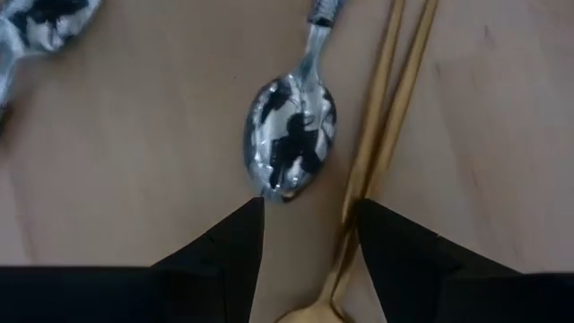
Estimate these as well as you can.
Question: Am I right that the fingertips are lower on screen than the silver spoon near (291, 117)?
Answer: yes

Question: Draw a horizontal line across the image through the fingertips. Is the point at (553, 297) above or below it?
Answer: below

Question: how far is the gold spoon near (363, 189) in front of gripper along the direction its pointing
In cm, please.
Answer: 0.8 cm

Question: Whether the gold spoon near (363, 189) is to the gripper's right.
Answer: yes

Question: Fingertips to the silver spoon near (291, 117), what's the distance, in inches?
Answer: 1.5 in

